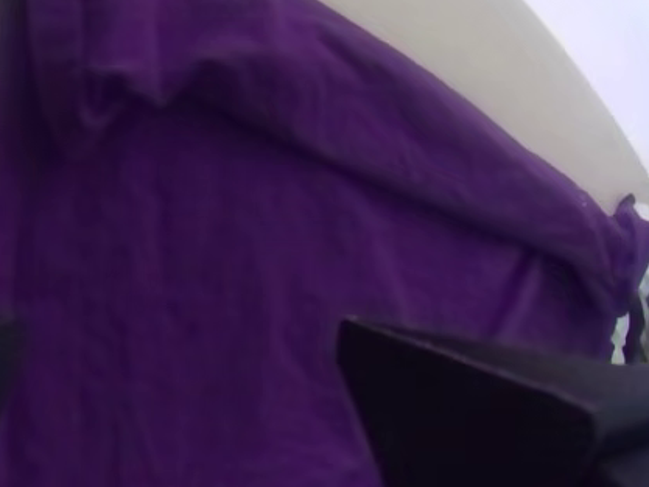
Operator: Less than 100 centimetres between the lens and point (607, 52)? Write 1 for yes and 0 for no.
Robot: 1
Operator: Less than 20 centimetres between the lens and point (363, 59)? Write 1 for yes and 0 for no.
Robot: 0
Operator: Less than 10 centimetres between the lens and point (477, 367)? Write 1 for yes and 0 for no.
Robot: 1
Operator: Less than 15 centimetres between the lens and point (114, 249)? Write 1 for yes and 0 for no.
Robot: 0
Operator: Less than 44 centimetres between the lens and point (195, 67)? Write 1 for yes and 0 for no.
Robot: 1
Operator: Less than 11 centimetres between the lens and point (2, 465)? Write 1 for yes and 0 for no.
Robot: 0
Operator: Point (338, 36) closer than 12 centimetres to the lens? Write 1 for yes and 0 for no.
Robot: 0
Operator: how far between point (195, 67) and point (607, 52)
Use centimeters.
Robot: About 66.9 centimetres apart.
